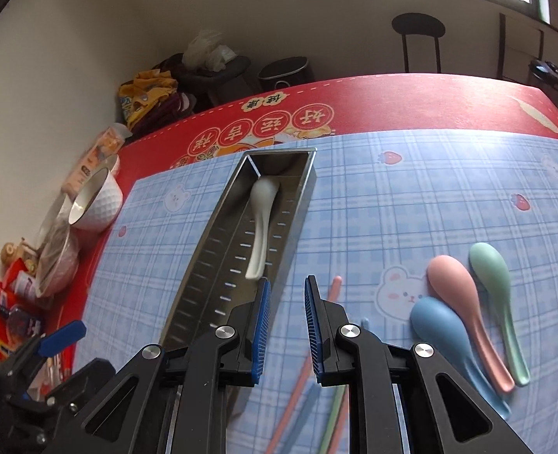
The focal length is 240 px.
> What is the depth value of the spot at pixel (x=429, y=173), in centimeters?
23.7
> So how far away from us is the spot at pixel (x=264, y=137) in this picture, in centimeters?
37.5
> Determine the distance from the spot at pixel (x=232, y=225) to the spot at pixel (x=264, y=137). In centimeters, please.
17.6
> Would the spot at pixel (x=232, y=225) be more than 40cm from the camera in this shot?
nope
> Which of these two is further from the camera: the spot at pixel (x=355, y=288), the spot at pixel (x=320, y=379)?
spot at pixel (x=355, y=288)
> Could you check which is nearer to the camera, the spot at pixel (x=478, y=333) or the spot at pixel (x=230, y=432)?
spot at pixel (x=478, y=333)
